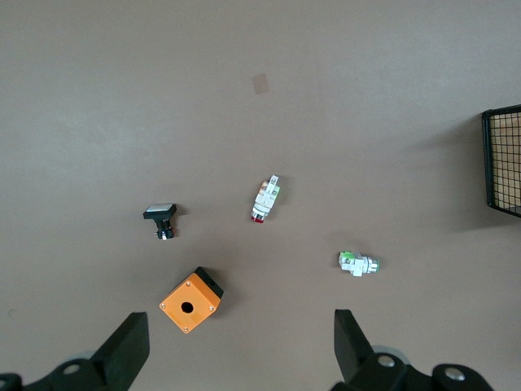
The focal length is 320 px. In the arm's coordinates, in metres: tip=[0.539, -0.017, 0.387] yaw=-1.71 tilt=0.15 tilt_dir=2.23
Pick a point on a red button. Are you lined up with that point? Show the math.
Red button: pixel (264, 199)
Going straight down, the gripper lands at: (281, 189)
Gap right in the picture ≈ -0.027 m
Gap up in the picture ≈ -0.009 m
Picture right, in the arm's axes = (cos(yaw), sin(yaw)) = (cos(-1.71), sin(-1.71)) = (-0.139, -0.990)
Picture up, in the arm's axes = (-sin(yaw), cos(yaw)) = (0.990, -0.139)
Move = gap right · picture right + gap up · picture up = -0.027 · (-0.139, -0.990) + (-0.009) · (0.990, -0.139) = (-0.005, 0.028) m
Target = tip + move = (0.539, -0.017) + (-0.005, 0.028) = (0.534, 0.011) m
Distance to move = √((-0.005)² + 0.028²) = 0.028 m
Lined up (within 0.02 m)? 0.028 ≥ 0.02, so no
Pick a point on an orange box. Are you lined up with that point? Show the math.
Orange box: pixel (190, 298)
Going straight down, the gripper lands at: (281, 189)
Gap right in the picture ≈ -0.156 m
Gap up in the picture ≈ -0.178 m
Picture right, in the arm's axes = (cos(yaw), sin(yaw)) = (cos(-1.71), sin(-1.71)) = (-0.139, -0.990)
Picture up, in the arm's axes = (-sin(yaw), cos(yaw)) = (0.990, -0.139)
Move = gap right · picture right + gap up · picture up = -0.156 · (-0.139, -0.990) + (-0.178) · (0.990, -0.139) = (-0.155, 0.179) m
Target = tip + move = (0.539, -0.017) + (-0.155, 0.179) = (0.384, 0.162) m
Distance to move = √((-0.155)² + 0.179²) = 0.237 m
Lined up (within 0.02 m)? 0.237 ≥ 0.02, so no
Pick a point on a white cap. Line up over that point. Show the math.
White cap: pixel (162, 221)
Going straight down, the gripper lands at: (281, 189)
Gap right in the picture ≈ -0.212 m
Gap up in the picture ≈ -0.052 m
Picture right, in the arm's axes = (cos(yaw), sin(yaw)) = (cos(-1.71), sin(-1.71)) = (-0.139, -0.990)
Picture up, in the arm's axes = (-sin(yaw), cos(yaw)) = (0.990, -0.139)
Move = gap right · picture right + gap up · picture up = -0.212 · (-0.139, -0.990) + (-0.052) · (0.990, -0.139) = (-0.022, 0.217) m
Target = tip + move = (0.539, -0.017) + (-0.022, 0.217) = (0.517, 0.200) m
Distance to move = √((-0.022)² + 0.217²) = 0.218 m
Lined up to begin with (within 0.02 m)? 0.218 ≥ 0.02, so no
